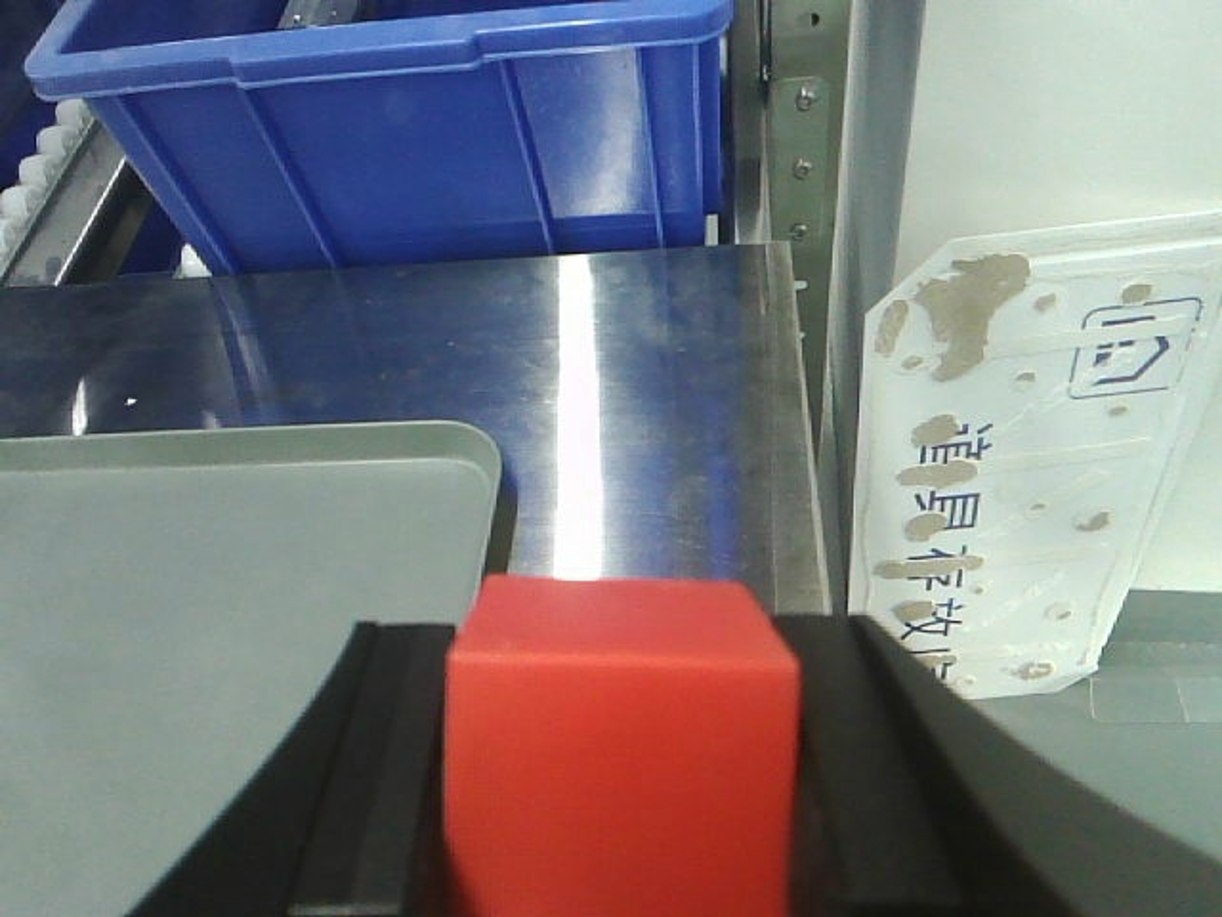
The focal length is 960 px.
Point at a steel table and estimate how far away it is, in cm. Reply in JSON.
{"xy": [575, 344], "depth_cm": 47.1}
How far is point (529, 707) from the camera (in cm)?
8.6
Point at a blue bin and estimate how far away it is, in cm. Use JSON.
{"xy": [422, 115], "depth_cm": 47.5}
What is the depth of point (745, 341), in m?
0.45
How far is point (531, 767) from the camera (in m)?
0.09
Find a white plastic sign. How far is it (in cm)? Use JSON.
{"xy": [1032, 461], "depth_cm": 87.5}
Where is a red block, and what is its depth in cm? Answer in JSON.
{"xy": [615, 755], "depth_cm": 8.7}
